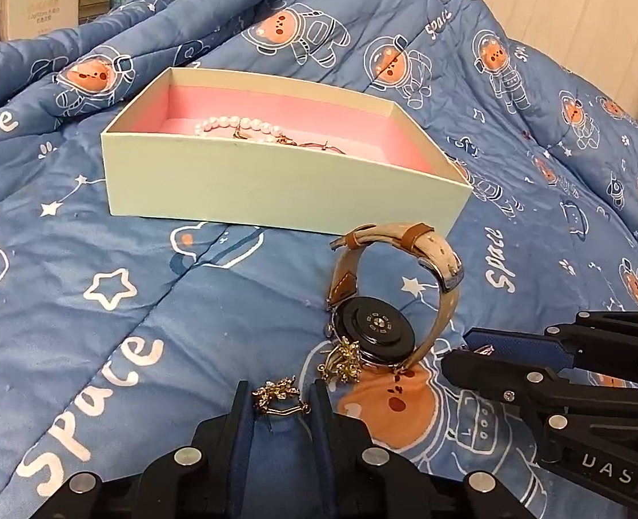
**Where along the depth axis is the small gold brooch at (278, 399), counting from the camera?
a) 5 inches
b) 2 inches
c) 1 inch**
a) 5 inches

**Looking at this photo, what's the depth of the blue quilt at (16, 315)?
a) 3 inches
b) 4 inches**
b) 4 inches

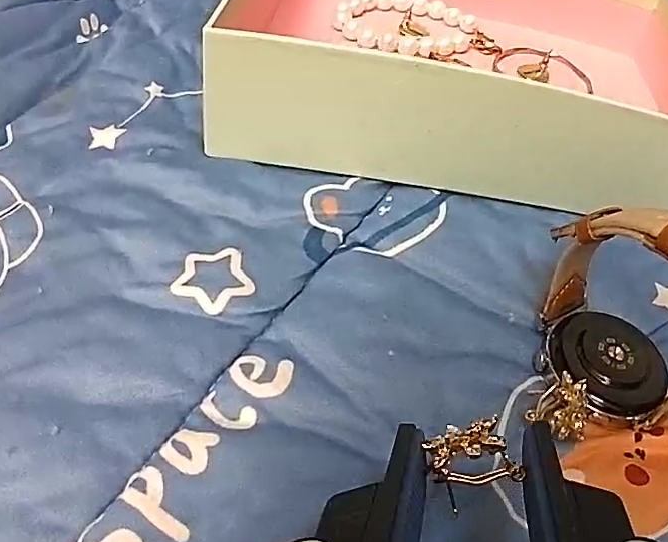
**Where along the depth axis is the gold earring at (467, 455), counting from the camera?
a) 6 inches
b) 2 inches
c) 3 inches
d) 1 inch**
a) 6 inches

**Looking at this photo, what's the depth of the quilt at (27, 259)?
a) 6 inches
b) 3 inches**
a) 6 inches

